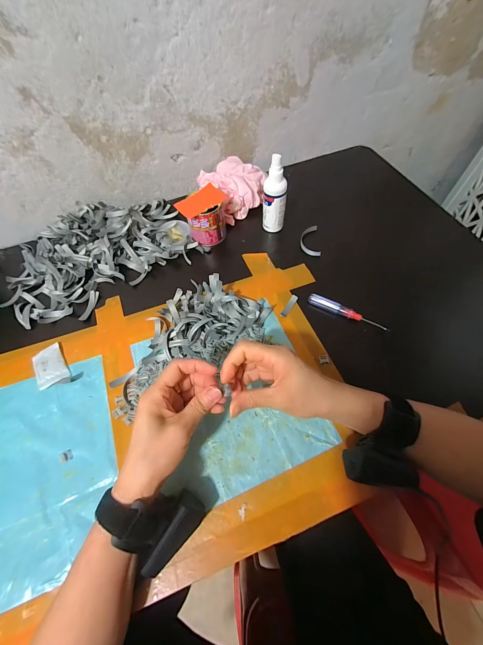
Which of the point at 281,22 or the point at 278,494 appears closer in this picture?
the point at 278,494

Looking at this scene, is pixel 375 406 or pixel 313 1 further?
pixel 313 1

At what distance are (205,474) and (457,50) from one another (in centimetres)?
90.3

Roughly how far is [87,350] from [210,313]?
195mm

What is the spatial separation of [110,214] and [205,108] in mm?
252

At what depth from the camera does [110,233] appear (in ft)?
1.530

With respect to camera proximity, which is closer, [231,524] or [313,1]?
[231,524]

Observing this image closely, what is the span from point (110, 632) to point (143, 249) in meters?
0.473

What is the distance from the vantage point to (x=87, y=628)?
8.18 inches

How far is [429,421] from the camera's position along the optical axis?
0.930 feet

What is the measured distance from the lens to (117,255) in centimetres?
46.8

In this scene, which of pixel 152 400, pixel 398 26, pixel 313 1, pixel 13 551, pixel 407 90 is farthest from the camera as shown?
pixel 407 90

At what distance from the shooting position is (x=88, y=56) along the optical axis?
35.8 centimetres

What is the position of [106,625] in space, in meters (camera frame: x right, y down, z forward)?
(-0.112, 0.250, 0.215)

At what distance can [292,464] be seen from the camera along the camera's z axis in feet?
1.006

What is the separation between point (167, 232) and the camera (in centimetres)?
49.1

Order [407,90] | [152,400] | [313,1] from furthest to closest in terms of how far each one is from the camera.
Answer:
[407,90] > [313,1] > [152,400]

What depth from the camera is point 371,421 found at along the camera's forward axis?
272mm

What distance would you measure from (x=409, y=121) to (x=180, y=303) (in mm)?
702

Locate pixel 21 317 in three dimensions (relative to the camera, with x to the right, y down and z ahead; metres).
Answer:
(-0.354, -0.008, 0.420)

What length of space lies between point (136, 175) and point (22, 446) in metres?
0.478

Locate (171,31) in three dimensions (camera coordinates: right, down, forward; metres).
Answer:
(-0.098, -0.409, 0.366)

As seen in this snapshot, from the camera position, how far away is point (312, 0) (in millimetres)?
391
